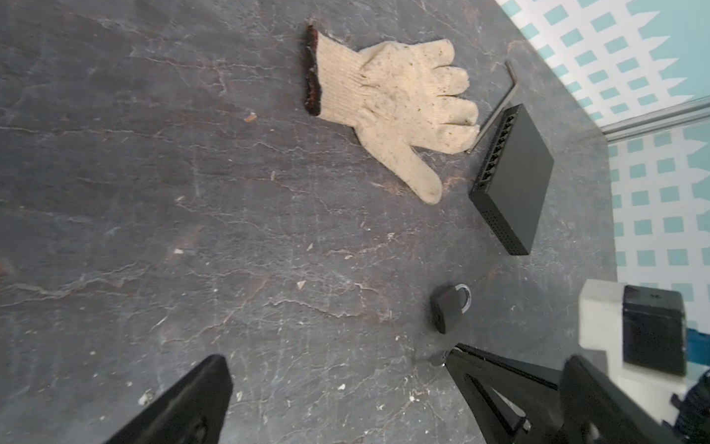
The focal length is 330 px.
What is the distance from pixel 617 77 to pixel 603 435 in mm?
744

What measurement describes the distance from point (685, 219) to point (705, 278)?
0.106 m

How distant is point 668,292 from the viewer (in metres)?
0.161

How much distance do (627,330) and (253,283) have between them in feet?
0.696

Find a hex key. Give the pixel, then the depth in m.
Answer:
(509, 95), 0.429 m

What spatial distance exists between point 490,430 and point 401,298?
10.7 cm

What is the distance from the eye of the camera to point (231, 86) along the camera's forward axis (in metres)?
0.225

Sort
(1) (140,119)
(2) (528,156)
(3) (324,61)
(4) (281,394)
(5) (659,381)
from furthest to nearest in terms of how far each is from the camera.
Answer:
(2) (528,156)
(3) (324,61)
(4) (281,394)
(1) (140,119)
(5) (659,381)

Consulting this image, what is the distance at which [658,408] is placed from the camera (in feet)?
0.540

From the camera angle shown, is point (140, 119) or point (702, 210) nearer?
point (140, 119)

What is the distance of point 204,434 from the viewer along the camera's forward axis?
0.327 ft

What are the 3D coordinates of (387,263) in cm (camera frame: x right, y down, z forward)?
(3.0, 3.2, 28.7)

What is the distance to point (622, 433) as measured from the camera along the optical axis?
66 millimetres

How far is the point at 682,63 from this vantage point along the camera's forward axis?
20.00 inches

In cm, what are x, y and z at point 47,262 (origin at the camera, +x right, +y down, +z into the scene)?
(-14.0, 1.6, 17.3)

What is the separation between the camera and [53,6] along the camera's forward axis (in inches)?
7.03

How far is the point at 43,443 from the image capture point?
0.171 meters

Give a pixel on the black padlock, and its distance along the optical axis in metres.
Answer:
[449,311], 0.310 metres

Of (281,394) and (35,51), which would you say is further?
(281,394)
